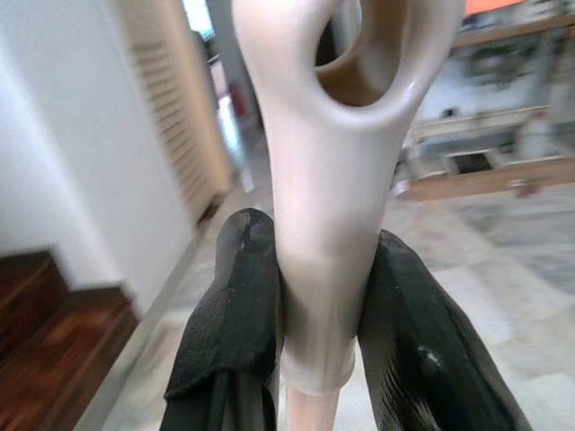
Along the viewing direction, how far away is the surface at [394, 291]? [centimetres] Tell me briefly.
Around 7.0 cm.

How much more depth does the surface at [314, 345] have than the surface at [302, 187]? [centimetres] Tell me briefly.
Roughly 2.5 cm.

What depth would a depth sensor at the camera report for the broom handle seen at [337, 180]? [centimetres] Answer in a sentence.
That's 6.0 cm.

distance camera the surface at [345, 304]
[centimetres] Answer in a sentence.
The depth is 7.8 cm.

